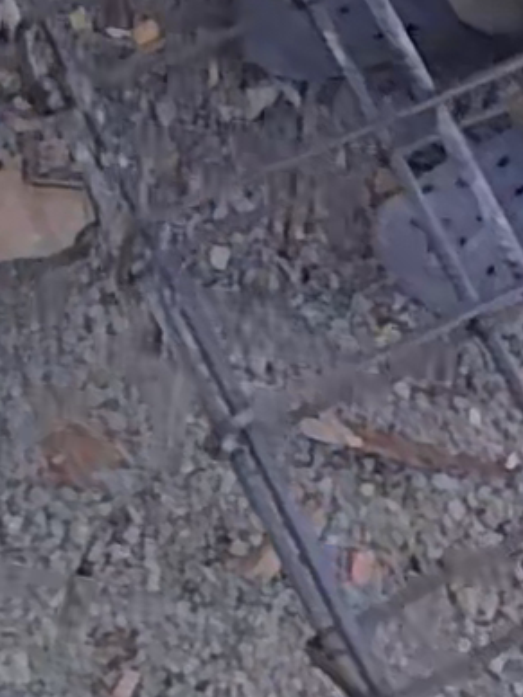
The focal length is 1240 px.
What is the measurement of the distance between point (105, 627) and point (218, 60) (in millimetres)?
437

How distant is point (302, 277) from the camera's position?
0.932 metres

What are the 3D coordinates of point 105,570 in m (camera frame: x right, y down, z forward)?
(-0.110, 0.155, 0.867)

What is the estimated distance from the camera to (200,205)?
3.058ft

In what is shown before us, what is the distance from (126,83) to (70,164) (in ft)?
0.268

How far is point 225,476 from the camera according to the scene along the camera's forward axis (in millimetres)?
888

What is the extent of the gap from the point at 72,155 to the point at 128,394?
18.6cm

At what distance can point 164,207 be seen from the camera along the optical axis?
3.037 ft

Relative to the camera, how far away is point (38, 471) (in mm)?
871

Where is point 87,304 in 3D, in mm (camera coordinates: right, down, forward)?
(-128, -32, 899)

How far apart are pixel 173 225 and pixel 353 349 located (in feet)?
0.530

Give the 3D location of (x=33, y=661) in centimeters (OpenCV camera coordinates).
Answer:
(-15.7, 21.5, 84.6)

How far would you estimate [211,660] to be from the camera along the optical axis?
0.862 meters

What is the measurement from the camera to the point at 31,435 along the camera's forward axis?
0.877 m

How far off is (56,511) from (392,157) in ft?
1.126

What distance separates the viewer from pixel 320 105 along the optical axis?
3.140 feet

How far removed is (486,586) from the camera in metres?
0.899

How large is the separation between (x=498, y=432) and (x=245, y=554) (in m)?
0.206
